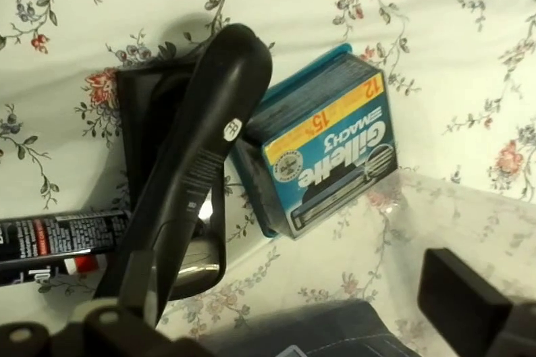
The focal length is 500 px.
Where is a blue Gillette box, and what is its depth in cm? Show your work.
Position in the image: (313, 152)
Endpoints: (245, 188), (386, 93)
Size in pixels = √((386 - 245)² + (188 - 93)²) = 170 px
True size ≈ 10.3 cm
Distance from the camera = focal length × true size / size in pixels = 500 × 10.3 / 170 = 30.3 cm
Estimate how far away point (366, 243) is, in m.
0.410
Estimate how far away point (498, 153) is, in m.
0.407
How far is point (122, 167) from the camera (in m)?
0.296
